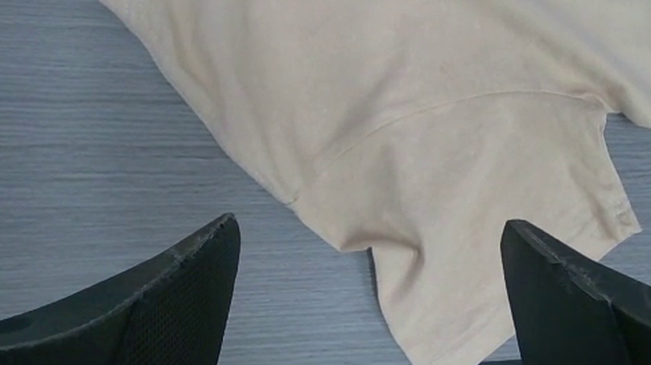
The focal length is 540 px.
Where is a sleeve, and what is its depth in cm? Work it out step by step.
Position in the image: (427, 193)
Edges: (378, 283), (604, 112)
Size in the image = √((604 − 378)² + (283 − 112)²) = 283 px
True size ≈ 18.4 cm
Depth = focal length × true size / size in the image = 540 × 18.4 / 283 = 35.1 cm
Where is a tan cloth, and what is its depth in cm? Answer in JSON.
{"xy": [405, 26], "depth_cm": 32.1}
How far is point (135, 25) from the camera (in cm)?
29.1
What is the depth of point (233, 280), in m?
0.144
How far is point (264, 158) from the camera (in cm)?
30.9
